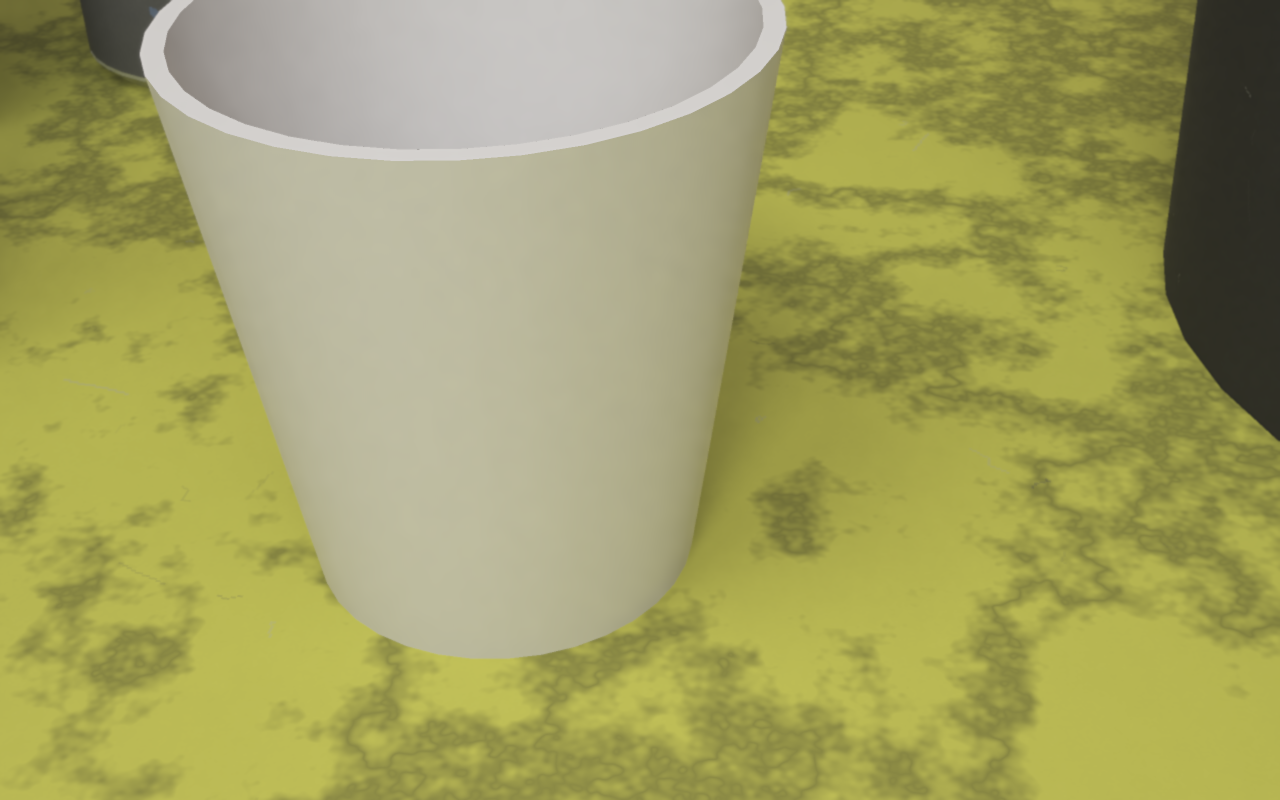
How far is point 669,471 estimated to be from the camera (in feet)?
0.82

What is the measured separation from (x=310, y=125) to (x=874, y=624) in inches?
4.52

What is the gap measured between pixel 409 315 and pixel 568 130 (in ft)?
0.24

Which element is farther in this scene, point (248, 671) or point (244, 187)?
point (248, 671)

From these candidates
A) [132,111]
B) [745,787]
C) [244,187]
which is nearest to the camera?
[244,187]

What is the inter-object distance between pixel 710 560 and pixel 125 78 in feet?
0.78

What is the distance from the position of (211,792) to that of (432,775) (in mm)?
30

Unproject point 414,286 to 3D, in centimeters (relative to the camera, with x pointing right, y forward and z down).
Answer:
(-2.7, 21.2, -1.4)

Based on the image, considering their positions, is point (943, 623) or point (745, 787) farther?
point (943, 623)

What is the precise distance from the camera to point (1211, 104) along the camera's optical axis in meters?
0.31

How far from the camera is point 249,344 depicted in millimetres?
239

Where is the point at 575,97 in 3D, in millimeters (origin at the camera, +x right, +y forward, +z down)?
(-10, 278, -48)

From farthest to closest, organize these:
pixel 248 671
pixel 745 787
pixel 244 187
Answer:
1. pixel 248 671
2. pixel 745 787
3. pixel 244 187

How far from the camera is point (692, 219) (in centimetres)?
22.1

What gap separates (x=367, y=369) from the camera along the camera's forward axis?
8.80 inches

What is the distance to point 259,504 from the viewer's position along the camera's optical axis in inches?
11.49

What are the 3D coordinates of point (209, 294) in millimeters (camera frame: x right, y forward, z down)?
(-86, 350, -21)

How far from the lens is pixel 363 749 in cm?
24.4

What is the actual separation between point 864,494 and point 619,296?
0.282ft

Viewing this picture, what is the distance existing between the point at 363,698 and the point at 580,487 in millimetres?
47

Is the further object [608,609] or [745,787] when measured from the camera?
[608,609]

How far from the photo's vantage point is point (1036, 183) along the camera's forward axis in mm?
383

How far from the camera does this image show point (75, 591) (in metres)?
0.27
